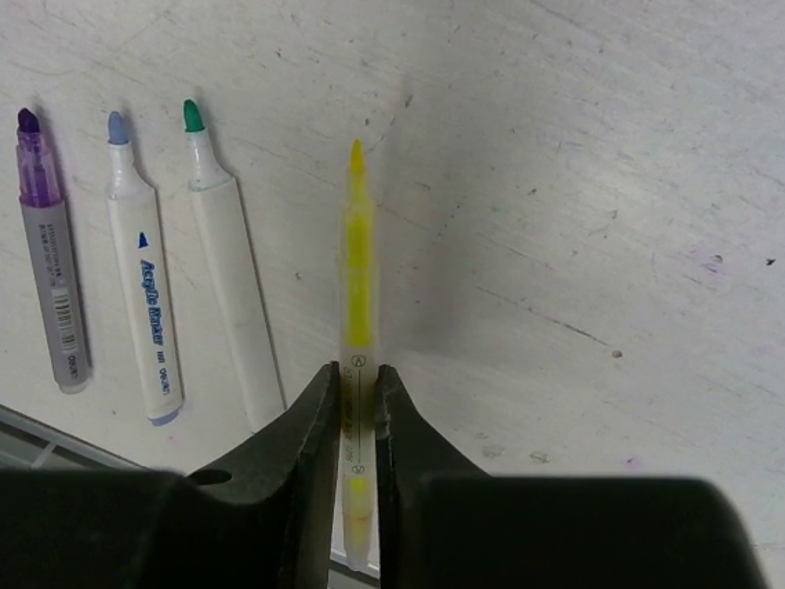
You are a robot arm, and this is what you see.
Prompt: I want to know how far the purple pen seen at x=43, y=207 is from the camera. Reply in plain English.
Response: Its depth is about 15.0 centimeters.

Prompt: Compute the depth of the yellow pen seen at x=359, y=273 in camera coordinates. Reply in plain English.
Response: The camera is 12.1 centimeters from the yellow pen seen at x=359, y=273.

Prompt: Determine the physical width of the purple pen seen at x=43, y=207. Reply in plain English.
Response: About 1.1 centimeters.

